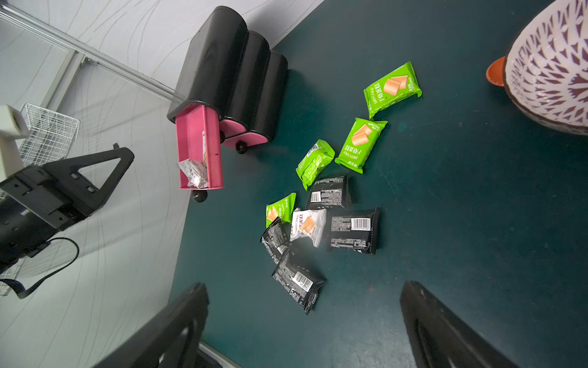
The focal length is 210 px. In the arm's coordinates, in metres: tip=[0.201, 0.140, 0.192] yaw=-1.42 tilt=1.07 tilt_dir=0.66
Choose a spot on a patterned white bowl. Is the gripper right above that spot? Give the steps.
Patterned white bowl: at (542, 41)
Where the gripper would land: (417, 285)
Gap right in the picture ≈ 0.147 m
Gap up in the picture ≈ 0.179 m
Picture right, in the arm's axes = (cos(yaw), sin(yaw)) = (cos(-1.42), sin(-1.42)) = (0.150, -0.989)
Picture up, in the arm's axes = (-sin(yaw), cos(yaw)) = (0.989, 0.150)
Move = gap right · picture right + gap up · picture up = 0.147 · (0.150, -0.989) + 0.179 · (0.989, 0.150) = (0.199, -0.119) m
Target = tip + move = (0.201, 0.140) + (0.199, -0.119) = (0.400, 0.021) m
Distance to move = √(0.199² + (-0.119)²) = 0.232 m
Lined up (within 0.02 m)? 0.232 ≥ 0.02, so no
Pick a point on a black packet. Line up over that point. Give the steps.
Black packet: at (352, 225)
Where the gripper would land: (417, 285)
Gap right in the picture ≈ -0.063 m
Gap up in the picture ≈ 0.067 m
Picture right, in the arm's axes = (cos(yaw), sin(yaw)) = (cos(-1.42), sin(-1.42)) = (0.150, -0.989)
Picture up, in the arm's axes = (-sin(yaw), cos(yaw)) = (0.989, 0.150)
Move = gap right · picture right + gap up · picture up = -0.063 · (0.150, -0.989) + 0.067 · (0.989, 0.150) = (0.057, 0.072) m
Target = tip + move = (0.201, 0.140) + (0.057, 0.072) = (0.258, 0.212) m
Distance to move = √(0.057² + 0.072²) = 0.092 m
Lined up to begin with (within 0.02 m)? 0.092 ≥ 0.02, so no
